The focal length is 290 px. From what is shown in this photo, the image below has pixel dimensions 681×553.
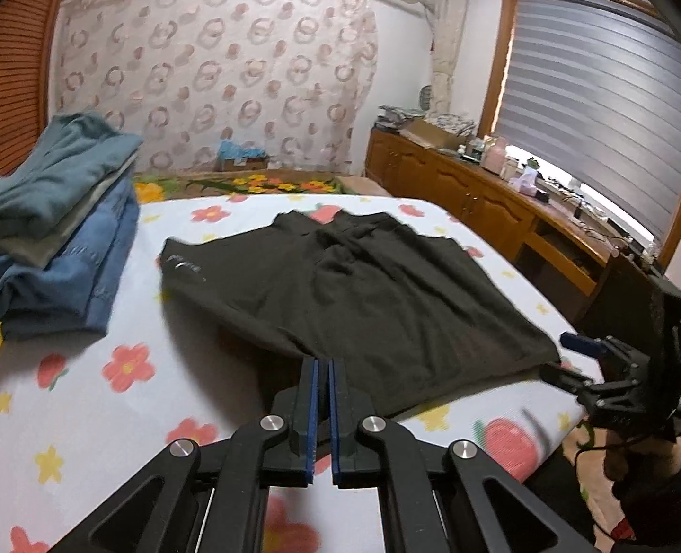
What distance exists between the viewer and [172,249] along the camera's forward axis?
0.847 ft

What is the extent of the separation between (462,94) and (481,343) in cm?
206.5

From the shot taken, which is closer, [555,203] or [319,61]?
[555,203]

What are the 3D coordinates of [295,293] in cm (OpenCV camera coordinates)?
(-3.8, 1.4, 24.5)

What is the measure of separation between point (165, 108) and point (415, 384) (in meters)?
1.95

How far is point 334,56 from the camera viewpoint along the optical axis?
1.55 m

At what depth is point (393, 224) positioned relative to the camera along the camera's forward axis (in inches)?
15.12

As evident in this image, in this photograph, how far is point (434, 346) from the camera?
0.23 metres

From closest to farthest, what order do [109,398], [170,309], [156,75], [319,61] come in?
[109,398] → [170,309] → [156,75] → [319,61]

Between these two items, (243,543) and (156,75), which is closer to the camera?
(243,543)

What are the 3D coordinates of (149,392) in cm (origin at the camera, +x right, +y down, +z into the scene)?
(-12.2, 7.3, 14.8)

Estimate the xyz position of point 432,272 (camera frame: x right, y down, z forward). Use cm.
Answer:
(10.2, -0.5, 31.6)

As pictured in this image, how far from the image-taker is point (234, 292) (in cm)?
23.5

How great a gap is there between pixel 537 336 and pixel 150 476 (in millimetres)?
334

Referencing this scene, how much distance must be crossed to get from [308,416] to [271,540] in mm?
95

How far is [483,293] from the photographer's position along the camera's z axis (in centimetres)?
29.9

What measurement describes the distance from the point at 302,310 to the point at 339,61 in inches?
78.68

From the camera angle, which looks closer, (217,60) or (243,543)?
(243,543)

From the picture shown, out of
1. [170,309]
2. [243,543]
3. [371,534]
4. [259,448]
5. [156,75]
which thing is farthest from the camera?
[156,75]

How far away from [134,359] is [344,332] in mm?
159

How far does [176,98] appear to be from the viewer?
1335mm

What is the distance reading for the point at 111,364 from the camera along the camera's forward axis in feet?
0.50

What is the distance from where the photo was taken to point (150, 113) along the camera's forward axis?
1314mm
